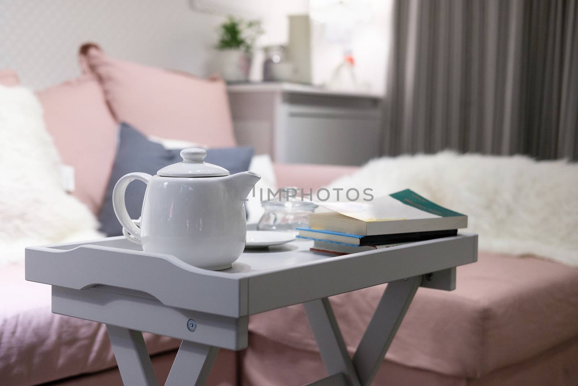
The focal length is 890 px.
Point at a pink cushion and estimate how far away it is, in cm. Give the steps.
Location: (162, 100)
Endpoints: (81, 64), (232, 129)
Size in the image = sqrt((232 - 81)^2 + (129 - 64)^2) = 164 px
Physical size: about 43.4 cm
Depth = focal length * physical size / size in the image = 890 * 43.4 / 164 = 235.5 cm
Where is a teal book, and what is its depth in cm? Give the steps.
Location: (387, 216)
Endpoints: (309, 217), (466, 216)
Size in the image = sqrt((466 - 309)^2 + (217 - 216)^2) = 157 px
Physical size: about 22.7 cm
Depth = focal length * physical size / size in the image = 890 * 22.7 / 157 = 128.7 cm
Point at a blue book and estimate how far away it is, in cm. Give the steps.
Location: (371, 238)
Endpoints: (297, 236), (456, 234)
Size in the image = sqrt((456 - 297)^2 + (236 - 234)^2) = 159 px
Physical size: about 22.4 cm
Depth = focal length * physical size / size in the image = 890 * 22.4 / 159 = 125.4 cm
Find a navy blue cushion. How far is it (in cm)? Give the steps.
Location: (151, 164)
Endpoints: (106, 188), (252, 147)
Size in the image = sqrt((252 - 106)^2 + (188 - 147)^2) = 152 px
Physical size: about 35.0 cm
Depth = focal length * physical size / size in the image = 890 * 35.0 / 152 = 204.9 cm
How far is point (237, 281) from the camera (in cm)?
98.7
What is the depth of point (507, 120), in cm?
289.6
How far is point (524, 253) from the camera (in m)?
1.859
